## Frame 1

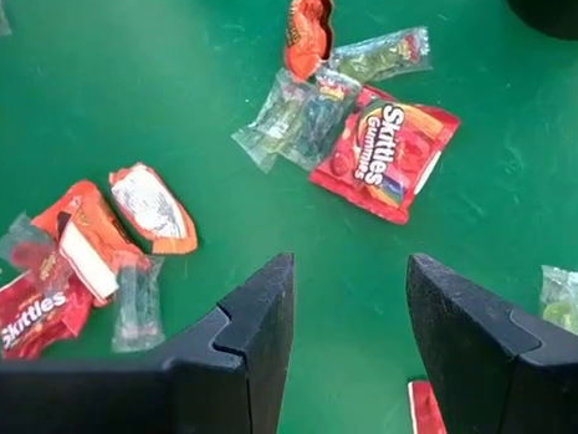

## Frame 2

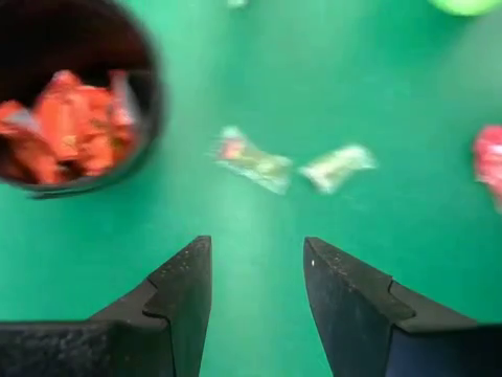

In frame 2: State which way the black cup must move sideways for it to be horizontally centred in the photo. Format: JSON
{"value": "right"}
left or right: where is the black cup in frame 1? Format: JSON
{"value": "right"}
